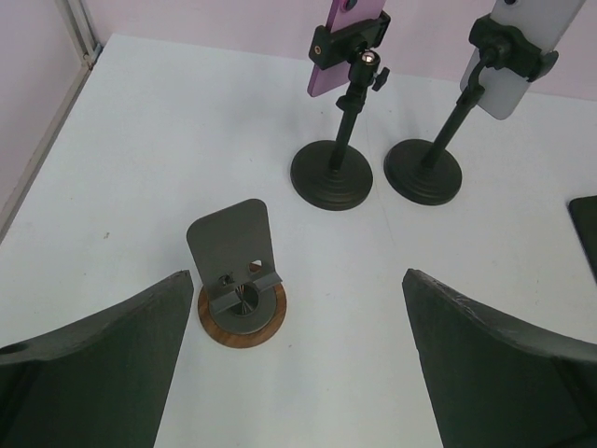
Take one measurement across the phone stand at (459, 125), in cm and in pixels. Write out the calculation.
True size ≈ 22.3 cm
Endpoints: (410, 199), (522, 32)
Size in the image = √((522 - 410)² + (199 - 32)²) = 201 px
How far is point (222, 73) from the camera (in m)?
0.59
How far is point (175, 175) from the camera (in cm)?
47.3
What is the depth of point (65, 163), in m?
0.46
